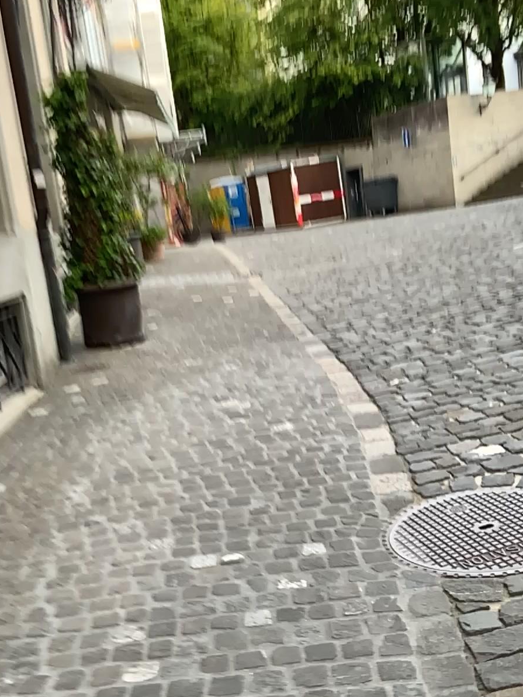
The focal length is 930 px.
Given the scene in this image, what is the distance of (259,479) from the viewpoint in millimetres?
3981

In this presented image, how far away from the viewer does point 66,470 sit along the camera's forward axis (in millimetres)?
4356

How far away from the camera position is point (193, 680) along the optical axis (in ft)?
8.14

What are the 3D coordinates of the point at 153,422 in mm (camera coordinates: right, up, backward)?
(-573, -398, -4978)

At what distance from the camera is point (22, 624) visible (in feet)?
9.53

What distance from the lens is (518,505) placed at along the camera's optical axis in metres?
3.35

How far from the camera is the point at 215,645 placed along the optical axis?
2.65m

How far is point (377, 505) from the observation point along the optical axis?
3590mm

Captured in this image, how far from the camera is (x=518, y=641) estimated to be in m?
2.49

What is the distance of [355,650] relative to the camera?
255 cm
